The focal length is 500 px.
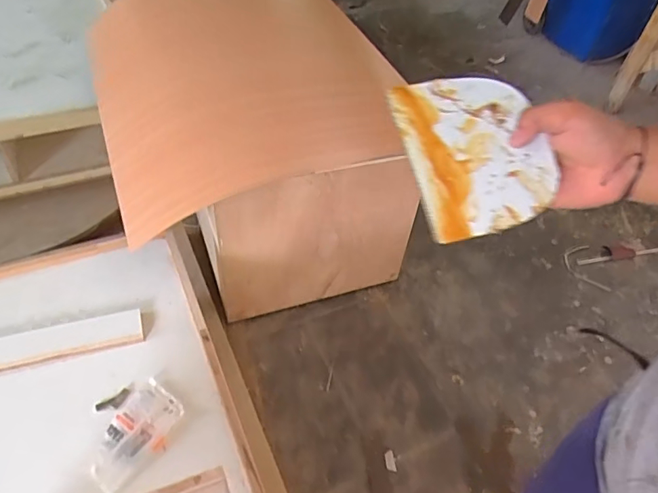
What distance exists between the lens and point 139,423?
2.995ft

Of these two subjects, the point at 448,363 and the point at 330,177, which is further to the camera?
the point at 448,363

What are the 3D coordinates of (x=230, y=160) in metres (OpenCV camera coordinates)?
(-0.233, -0.204, 1.181)

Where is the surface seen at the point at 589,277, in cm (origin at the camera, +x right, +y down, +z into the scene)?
(94.3, 11.4, 176.3)

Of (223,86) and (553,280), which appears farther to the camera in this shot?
(553,280)

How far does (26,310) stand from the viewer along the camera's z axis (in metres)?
1.10

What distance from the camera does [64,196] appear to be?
5.785 ft

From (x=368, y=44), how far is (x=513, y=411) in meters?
1.32

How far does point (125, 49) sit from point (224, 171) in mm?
544

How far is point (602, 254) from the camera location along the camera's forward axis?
177.8cm

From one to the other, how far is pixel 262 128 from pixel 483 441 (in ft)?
3.28

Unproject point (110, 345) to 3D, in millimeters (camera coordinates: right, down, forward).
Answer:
(-449, 204, 1038)

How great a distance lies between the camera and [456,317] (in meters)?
1.59

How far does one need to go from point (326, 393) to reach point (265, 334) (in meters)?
0.27

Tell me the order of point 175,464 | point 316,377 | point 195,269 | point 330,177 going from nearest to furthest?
point 175,464
point 330,177
point 316,377
point 195,269

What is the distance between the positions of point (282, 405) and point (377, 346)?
0.33 metres

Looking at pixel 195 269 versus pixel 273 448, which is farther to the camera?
pixel 195 269

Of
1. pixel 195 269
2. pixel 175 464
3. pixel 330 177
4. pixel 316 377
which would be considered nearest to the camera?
pixel 175 464

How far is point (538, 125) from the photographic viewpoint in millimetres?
398

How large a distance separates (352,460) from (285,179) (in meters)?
0.72

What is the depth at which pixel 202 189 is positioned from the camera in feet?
4.03

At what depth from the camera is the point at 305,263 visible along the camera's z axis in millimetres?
1377

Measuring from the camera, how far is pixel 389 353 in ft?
4.89
